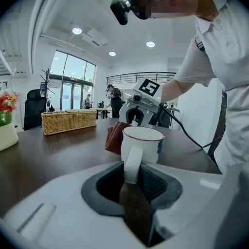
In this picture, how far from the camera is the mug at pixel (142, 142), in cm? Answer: Roughly 10 cm.
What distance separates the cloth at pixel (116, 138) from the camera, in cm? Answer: Roughly 14 cm.
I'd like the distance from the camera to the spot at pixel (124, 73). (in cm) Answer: Roughly 487 cm.
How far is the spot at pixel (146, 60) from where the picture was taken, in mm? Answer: Roughly 3913 mm.
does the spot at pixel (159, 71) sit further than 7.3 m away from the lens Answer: Nope.
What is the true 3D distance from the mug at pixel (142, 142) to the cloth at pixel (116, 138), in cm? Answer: Roughly 6 cm.
